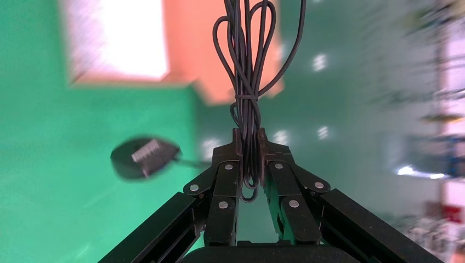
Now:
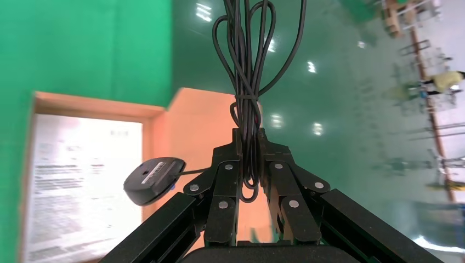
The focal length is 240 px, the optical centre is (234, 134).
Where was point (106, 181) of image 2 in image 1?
[126, 18]
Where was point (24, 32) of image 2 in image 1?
out of view
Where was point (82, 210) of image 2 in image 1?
[108, 39]
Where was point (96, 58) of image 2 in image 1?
out of view
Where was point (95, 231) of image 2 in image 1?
[122, 61]
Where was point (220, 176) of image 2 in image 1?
on the gripper
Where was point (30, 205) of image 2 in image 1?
[63, 22]
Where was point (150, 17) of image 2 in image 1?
out of view
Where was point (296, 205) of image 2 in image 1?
on the gripper
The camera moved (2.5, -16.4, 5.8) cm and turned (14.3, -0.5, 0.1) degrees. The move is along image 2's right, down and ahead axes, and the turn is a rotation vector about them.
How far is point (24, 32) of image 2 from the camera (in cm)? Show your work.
Same point in image 1: out of view, so can't triangulate
Estimated depth: about 33.9 cm
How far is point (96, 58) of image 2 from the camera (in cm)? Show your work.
Same point in image 1: out of view, so can't triangulate
Estimated depth: about 40.0 cm
